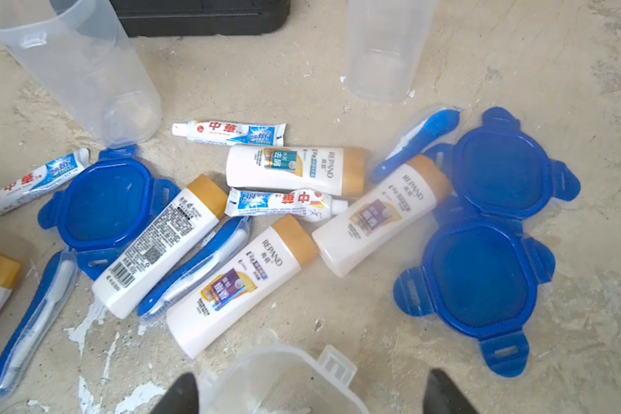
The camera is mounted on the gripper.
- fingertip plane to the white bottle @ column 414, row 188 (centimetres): 21.3
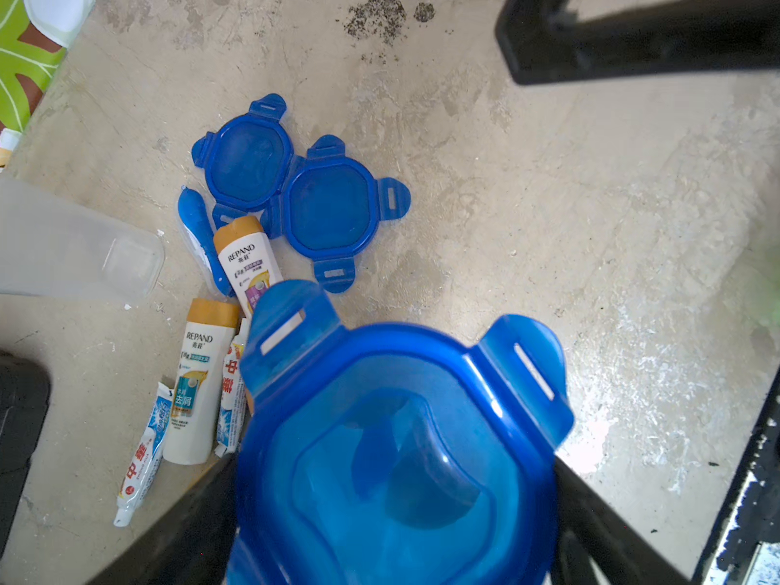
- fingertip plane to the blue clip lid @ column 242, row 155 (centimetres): 25.5
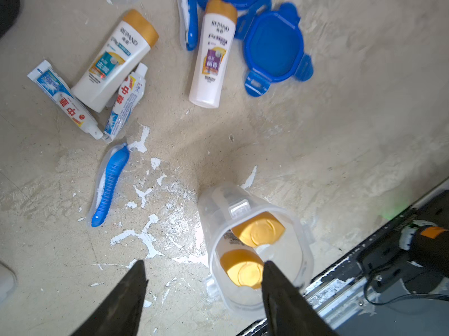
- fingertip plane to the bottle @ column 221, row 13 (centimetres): 22.3
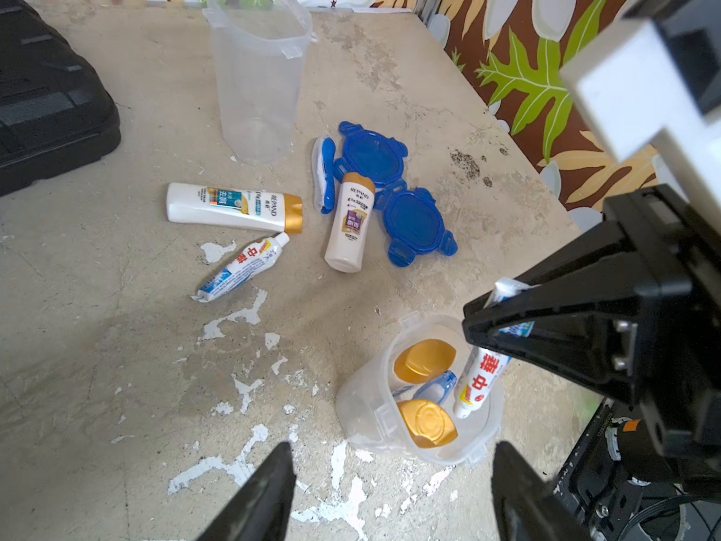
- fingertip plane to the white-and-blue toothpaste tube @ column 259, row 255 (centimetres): 22.2
